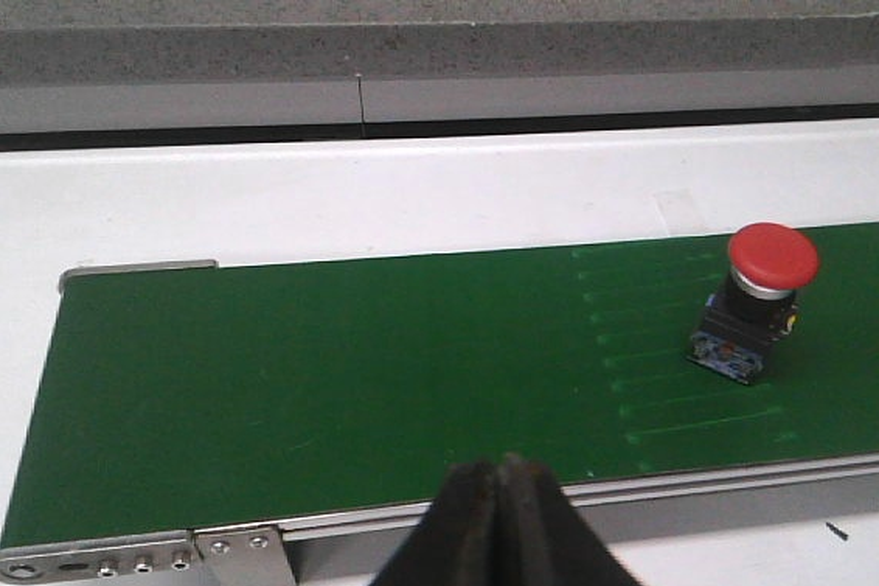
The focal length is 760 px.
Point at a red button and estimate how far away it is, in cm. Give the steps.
Position in the image: (775, 255)
Endpoints: (731, 242), (817, 271)
Span in the image = √((817 - 731)² + (271 - 242)²) = 91 px
Physical span ≈ 3.8 cm
Distance = focal length · physical span / span in the image = 760 · 3.8 / 91 = 31.7 cm
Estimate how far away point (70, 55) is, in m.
0.497
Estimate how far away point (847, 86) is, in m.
0.615
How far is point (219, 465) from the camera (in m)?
0.335
